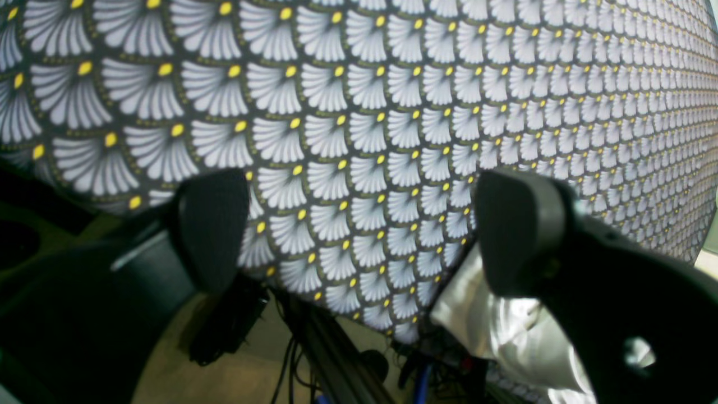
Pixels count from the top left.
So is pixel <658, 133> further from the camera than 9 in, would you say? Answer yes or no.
yes
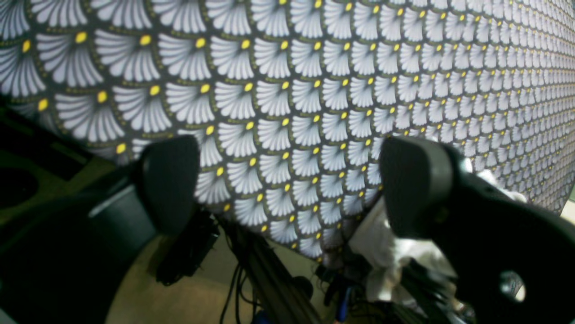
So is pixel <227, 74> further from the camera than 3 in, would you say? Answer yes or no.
yes
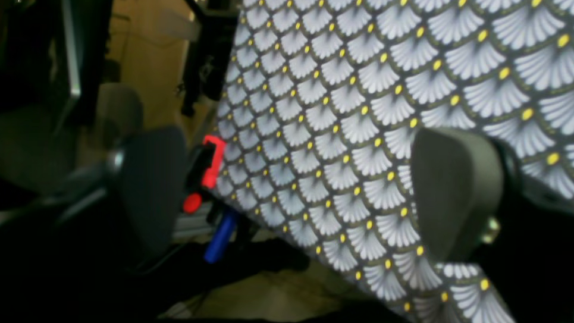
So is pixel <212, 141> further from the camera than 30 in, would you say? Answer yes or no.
no
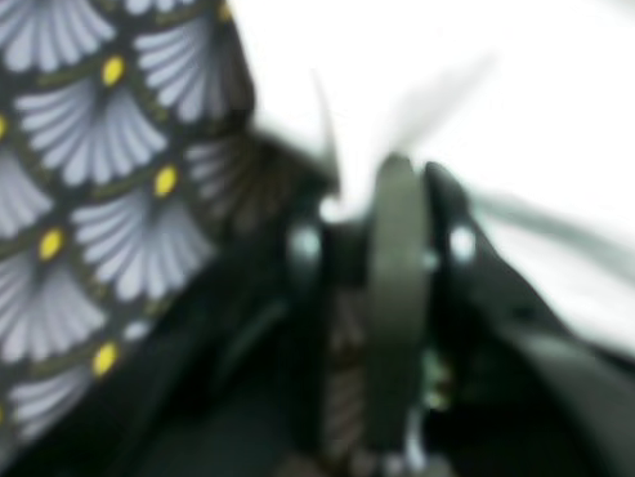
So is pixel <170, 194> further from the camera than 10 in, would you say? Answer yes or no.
no
